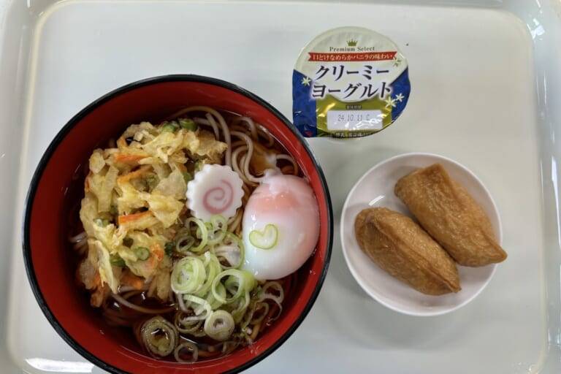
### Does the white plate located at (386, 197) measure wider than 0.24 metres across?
no

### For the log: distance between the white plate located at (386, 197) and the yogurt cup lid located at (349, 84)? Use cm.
8.0

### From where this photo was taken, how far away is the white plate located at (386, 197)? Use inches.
16.8

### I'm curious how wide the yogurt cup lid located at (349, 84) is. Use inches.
2.9

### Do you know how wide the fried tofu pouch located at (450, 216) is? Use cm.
3.4

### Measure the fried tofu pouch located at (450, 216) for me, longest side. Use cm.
7.5

